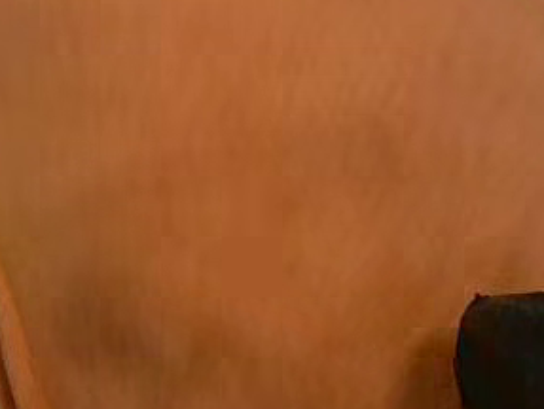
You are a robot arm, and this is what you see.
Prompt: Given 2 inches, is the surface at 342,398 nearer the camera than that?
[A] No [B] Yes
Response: [A] No

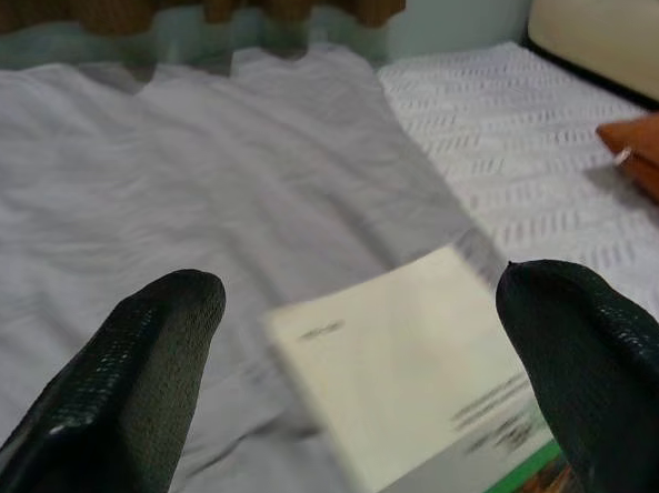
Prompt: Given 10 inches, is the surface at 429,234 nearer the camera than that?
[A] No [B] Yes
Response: [A] No

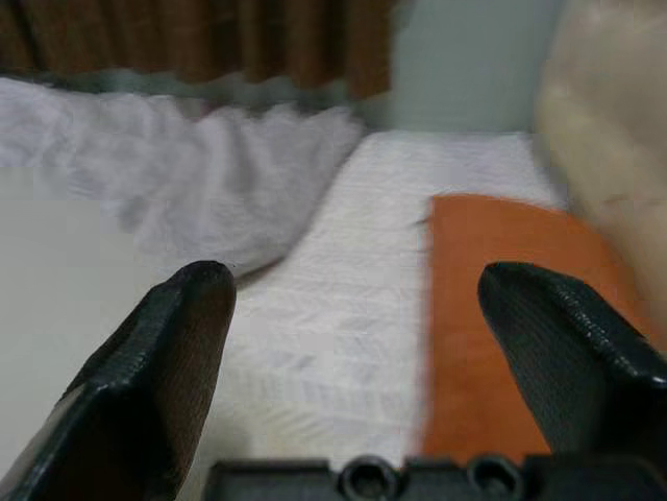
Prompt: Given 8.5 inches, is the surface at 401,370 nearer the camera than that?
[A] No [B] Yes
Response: [A] No

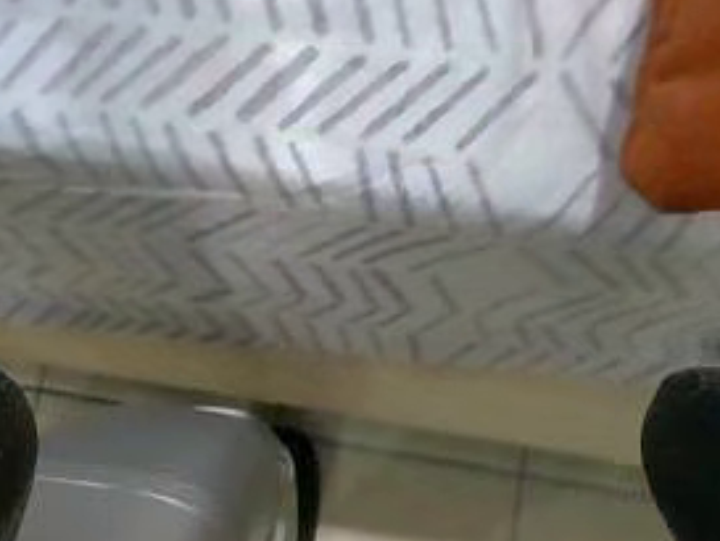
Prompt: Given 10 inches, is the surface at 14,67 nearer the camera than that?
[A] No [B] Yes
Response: [A] No

